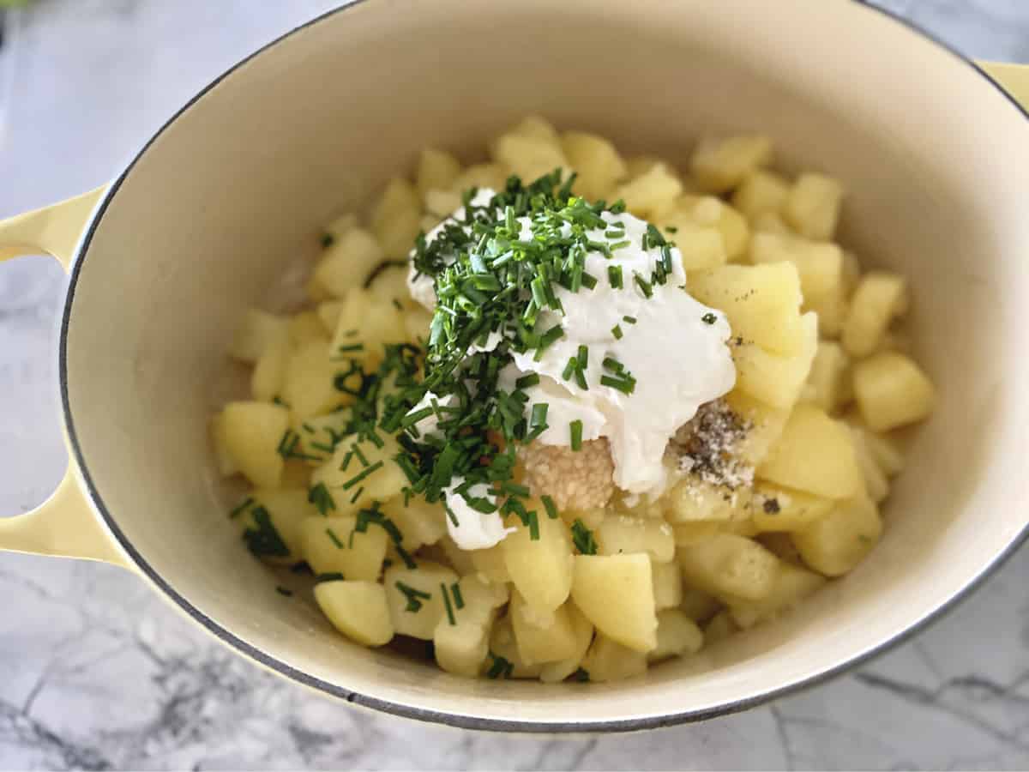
What would the diced potato @ <540, 561> measure tip to tip in centimetres? Answer in JSON.
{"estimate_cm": 3.4}

Planning a pinch grasp: is the diced potato @ <540, 561> narrower than the 4 cm finger gap? Answer in JSON.
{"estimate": true}

Do you know how wide the sour cream dollop @ <627, 338> is in centimetres? Answer in JSON.
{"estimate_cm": 9.4}

How far do you reckon the sour cream dollop @ <627, 338> is from the diced potato @ <540, 561> in centimetres? Answer in JSON.
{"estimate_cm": 7.4}

